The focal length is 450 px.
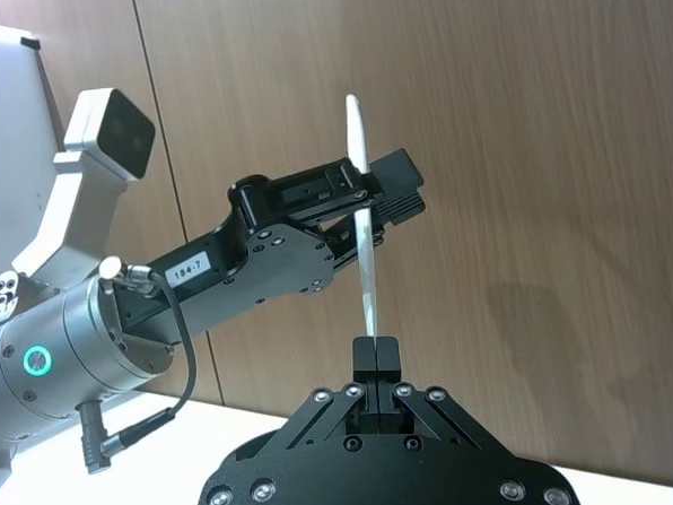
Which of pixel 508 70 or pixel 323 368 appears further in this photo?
pixel 323 368

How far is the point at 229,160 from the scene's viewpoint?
1.579 ft

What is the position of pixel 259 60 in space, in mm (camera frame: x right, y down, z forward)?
(-74, -185, 427)

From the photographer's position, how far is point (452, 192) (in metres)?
0.334

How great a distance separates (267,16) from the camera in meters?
0.412

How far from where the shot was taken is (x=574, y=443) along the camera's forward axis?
32.3cm

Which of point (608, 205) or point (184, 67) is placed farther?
point (184, 67)

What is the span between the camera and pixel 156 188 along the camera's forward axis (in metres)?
0.579

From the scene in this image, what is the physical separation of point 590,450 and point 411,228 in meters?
0.208

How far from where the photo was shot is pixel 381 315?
39.8 cm

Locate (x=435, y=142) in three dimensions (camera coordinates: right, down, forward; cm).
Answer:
(7.4, -8.3, 33.4)

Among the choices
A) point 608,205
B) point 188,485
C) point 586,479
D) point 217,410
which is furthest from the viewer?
point 217,410

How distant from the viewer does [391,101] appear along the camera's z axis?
35.0 cm

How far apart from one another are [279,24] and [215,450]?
0.430m

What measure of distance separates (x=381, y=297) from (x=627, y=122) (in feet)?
0.733

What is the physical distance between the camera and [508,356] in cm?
33.6

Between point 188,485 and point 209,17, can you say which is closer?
point 188,485

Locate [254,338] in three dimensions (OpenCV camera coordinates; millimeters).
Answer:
(-94, 98, 513)

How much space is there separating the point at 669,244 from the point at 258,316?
0.382 meters

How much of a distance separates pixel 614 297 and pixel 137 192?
1.870 feet

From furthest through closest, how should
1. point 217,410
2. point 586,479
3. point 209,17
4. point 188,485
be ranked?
point 217,410 → point 209,17 → point 188,485 → point 586,479

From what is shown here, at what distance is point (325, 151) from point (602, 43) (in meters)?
0.221

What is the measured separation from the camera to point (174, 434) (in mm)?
534
